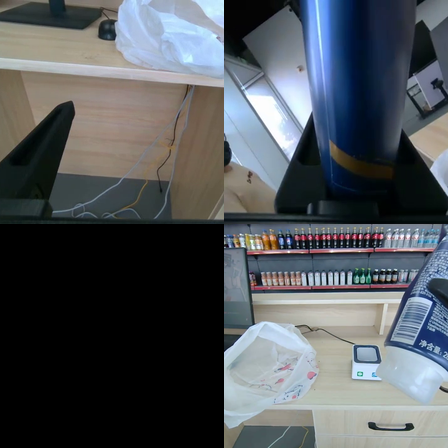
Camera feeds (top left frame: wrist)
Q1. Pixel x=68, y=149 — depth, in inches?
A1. The depth is 48.8 inches.

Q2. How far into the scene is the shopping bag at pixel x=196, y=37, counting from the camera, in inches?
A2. Close to 9.0 inches.

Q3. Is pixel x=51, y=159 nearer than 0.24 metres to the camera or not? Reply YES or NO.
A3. YES

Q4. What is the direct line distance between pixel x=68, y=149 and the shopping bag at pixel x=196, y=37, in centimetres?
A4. Around 111.5 centimetres, point to point.

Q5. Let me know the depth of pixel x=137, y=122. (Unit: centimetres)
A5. Roughly 102.7 centimetres.

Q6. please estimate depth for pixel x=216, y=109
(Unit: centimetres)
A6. Maybe 59.3 centimetres.

